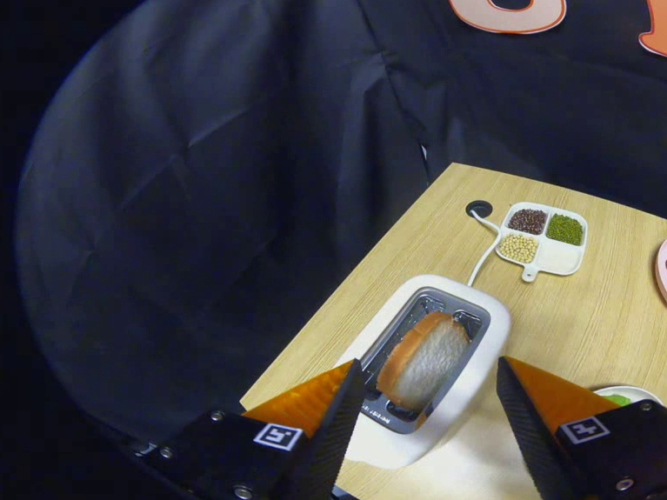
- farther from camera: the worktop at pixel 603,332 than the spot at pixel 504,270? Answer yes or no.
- No.
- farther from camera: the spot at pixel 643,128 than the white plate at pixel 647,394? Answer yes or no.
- Yes.
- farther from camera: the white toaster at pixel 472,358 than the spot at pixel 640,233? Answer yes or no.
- No.
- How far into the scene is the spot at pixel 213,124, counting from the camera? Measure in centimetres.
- About 57.5 cm.
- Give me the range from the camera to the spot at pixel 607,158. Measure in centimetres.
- About 37.9 cm.
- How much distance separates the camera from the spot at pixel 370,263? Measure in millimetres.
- About 542 mm.
